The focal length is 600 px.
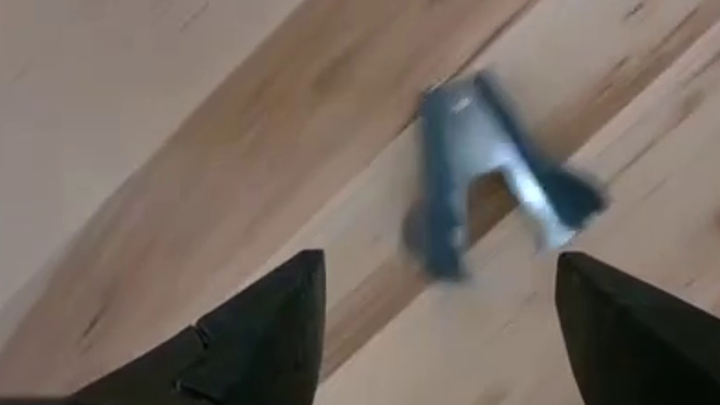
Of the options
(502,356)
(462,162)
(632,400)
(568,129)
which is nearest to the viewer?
(632,400)

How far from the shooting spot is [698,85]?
0.177m

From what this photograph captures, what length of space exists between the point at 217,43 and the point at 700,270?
0.179 metres

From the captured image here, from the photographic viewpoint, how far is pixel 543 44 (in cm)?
16.3

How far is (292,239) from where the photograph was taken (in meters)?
0.173

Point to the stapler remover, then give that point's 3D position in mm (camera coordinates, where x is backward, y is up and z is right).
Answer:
(475, 134), at (-154, 18, 30)

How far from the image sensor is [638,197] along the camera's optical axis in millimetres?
189

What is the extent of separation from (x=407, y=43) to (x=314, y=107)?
0.099 feet

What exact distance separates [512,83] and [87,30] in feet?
0.365

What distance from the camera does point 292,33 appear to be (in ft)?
0.496

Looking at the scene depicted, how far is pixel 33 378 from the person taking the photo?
17.6cm

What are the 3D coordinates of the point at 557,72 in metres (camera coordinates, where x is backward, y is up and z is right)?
(-0.167, 0.038, 0.057)

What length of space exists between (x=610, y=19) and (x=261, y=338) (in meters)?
0.141

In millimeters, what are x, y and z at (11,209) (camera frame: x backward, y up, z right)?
(-157, -2, -90)

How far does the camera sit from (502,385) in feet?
0.688

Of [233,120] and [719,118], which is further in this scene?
[719,118]

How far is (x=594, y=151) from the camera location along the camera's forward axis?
179mm

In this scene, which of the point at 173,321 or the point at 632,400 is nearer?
the point at 632,400
